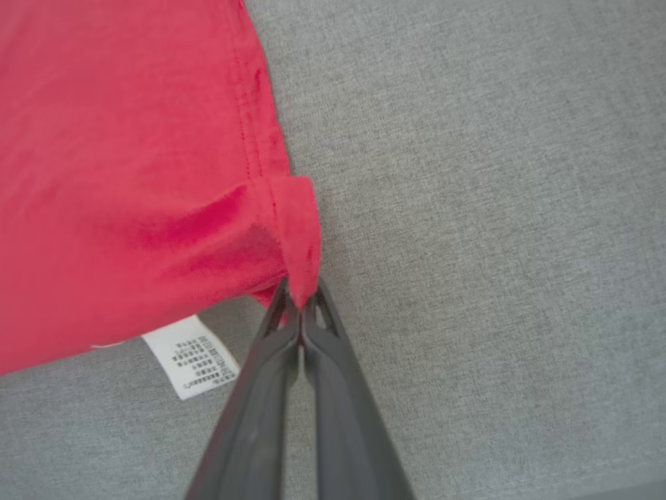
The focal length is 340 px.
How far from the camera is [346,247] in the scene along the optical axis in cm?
14.7

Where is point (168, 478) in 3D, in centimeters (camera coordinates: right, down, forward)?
(-7.5, 10.4, 14.2)

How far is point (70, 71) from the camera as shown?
174 millimetres

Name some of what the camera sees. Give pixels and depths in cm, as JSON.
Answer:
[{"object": "garment", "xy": [77, 194], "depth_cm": 15.9}]

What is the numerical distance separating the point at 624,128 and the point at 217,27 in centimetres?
18.9

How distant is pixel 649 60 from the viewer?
0.501ft

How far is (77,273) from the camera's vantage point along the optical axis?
15.4 centimetres

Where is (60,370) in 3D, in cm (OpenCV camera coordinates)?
(-13.2, 5.8, 15.0)

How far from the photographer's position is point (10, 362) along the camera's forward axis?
152 mm

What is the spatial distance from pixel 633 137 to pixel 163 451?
0.798 ft

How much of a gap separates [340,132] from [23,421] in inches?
8.20

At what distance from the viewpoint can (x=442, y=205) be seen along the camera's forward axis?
14.7 cm

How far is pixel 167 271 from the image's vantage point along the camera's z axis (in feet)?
0.482

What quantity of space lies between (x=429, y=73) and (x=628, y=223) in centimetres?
10.3

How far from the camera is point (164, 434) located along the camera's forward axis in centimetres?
14.3

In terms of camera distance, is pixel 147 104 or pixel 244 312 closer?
pixel 244 312

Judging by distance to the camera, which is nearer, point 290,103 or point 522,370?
point 522,370
